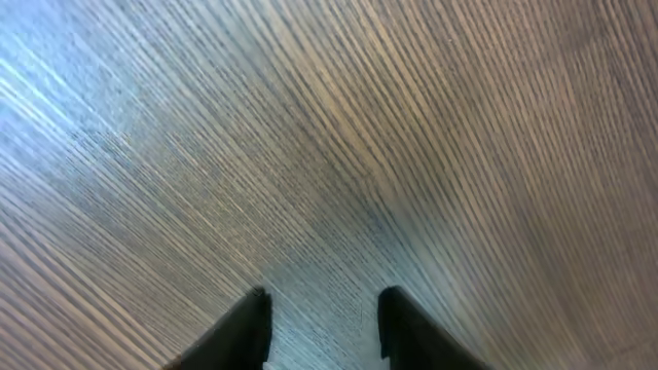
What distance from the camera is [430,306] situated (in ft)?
0.518

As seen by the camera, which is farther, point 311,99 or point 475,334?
point 475,334

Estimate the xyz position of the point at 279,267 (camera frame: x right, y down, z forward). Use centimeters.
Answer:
(-2.2, 3.6, 14.5)

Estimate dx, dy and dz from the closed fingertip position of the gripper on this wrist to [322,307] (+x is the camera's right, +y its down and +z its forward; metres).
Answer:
(-0.003, 0.023, 0.060)

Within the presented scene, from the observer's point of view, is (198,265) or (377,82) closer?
(377,82)

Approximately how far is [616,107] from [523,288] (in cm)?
8.6

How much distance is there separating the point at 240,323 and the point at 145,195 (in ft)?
0.276

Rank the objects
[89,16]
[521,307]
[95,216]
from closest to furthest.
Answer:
[89,16], [95,216], [521,307]

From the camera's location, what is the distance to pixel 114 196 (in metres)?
0.130

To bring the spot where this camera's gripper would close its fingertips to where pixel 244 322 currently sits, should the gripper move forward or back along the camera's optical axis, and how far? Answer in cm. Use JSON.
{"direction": "back", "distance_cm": 2.5}

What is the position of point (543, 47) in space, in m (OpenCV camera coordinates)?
(0.075, -0.049, 0.116)

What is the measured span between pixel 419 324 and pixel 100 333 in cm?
15.8

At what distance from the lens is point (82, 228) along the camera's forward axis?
0.134 m

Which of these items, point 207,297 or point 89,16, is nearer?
point 89,16

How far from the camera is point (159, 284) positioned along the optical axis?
14.6 centimetres

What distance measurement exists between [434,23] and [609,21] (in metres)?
0.061

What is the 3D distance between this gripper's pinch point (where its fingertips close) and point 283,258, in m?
0.052

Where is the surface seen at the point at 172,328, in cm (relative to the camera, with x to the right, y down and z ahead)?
(-7.5, 6.7, 15.6)

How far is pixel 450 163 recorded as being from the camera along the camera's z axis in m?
0.131

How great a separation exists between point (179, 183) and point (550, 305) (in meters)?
0.179

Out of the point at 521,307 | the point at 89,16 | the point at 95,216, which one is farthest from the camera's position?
the point at 521,307

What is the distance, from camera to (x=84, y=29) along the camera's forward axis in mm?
107

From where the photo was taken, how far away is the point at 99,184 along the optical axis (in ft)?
0.418

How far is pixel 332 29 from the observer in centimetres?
11.1

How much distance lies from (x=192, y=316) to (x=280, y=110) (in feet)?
0.341

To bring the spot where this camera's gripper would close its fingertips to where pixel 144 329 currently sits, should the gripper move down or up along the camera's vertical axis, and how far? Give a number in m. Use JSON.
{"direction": "down", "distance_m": 0.034}

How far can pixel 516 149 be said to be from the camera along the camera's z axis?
130 millimetres
